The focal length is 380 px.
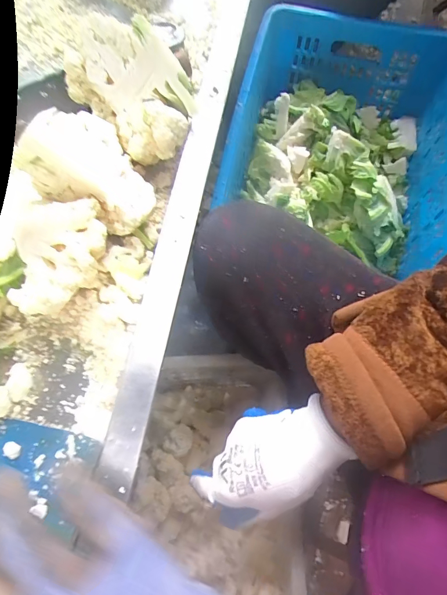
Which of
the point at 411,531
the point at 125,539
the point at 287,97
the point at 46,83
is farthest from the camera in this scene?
the point at 287,97

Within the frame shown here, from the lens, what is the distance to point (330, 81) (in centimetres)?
85.3

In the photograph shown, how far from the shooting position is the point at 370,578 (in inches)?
11.19

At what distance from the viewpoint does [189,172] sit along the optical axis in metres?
0.40

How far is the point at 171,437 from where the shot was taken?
0.55m

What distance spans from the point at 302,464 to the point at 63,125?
1.272ft

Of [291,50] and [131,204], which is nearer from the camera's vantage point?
[131,204]

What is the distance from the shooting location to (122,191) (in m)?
0.39

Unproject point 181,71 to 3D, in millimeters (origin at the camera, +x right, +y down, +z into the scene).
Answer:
(-45, -240, 400)

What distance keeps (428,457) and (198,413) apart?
0.36m

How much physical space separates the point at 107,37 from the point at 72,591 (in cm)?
48.3

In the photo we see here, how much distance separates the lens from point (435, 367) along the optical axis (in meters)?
0.27

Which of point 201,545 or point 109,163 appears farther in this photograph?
point 201,545

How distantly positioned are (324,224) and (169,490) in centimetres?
52.4

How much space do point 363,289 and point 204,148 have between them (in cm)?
22.5

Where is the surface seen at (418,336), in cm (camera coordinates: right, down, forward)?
(14.5, 2.9, 28.2)

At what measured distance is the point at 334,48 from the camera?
0.75 meters

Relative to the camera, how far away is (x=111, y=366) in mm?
371

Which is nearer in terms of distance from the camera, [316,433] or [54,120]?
[316,433]

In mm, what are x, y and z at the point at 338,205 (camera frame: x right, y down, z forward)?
(211, -169, 695)

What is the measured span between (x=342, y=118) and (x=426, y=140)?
0.16 meters

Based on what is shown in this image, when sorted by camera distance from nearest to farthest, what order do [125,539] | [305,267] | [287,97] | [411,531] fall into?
[125,539], [411,531], [305,267], [287,97]

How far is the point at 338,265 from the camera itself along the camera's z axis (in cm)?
36.1
